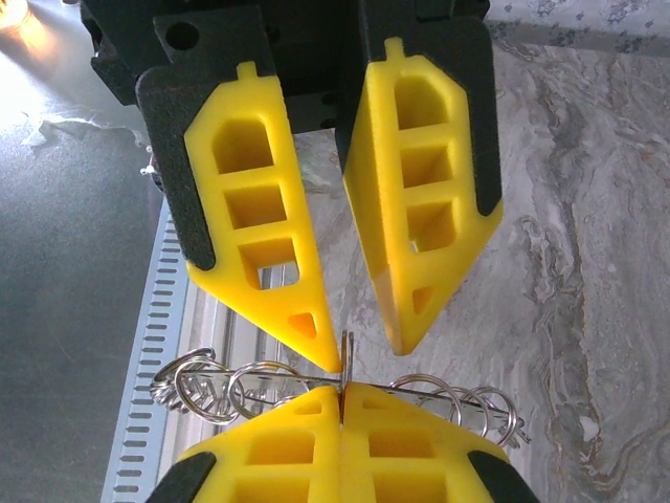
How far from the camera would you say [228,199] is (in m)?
0.082

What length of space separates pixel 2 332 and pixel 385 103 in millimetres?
423

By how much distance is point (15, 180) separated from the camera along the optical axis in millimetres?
418

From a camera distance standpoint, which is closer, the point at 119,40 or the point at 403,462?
the point at 403,462

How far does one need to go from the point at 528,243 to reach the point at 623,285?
11.2 centimetres

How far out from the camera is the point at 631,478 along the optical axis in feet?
1.190

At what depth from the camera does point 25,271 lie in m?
0.381

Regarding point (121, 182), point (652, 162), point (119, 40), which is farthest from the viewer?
point (652, 162)

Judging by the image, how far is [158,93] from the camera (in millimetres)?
76

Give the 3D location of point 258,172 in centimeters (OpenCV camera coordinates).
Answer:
(-1.5, -1.5, 8.0)

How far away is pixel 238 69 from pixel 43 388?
38.1 centimetres

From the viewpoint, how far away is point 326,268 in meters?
0.416

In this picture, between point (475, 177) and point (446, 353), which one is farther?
point (446, 353)

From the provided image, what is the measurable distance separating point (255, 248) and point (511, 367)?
14.88 inches

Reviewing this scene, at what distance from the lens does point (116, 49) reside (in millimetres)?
86

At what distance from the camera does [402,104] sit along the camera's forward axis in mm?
88

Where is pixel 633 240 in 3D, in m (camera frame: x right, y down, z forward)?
(0.346, -0.013, 0.471)

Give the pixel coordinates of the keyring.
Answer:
[215, 396]
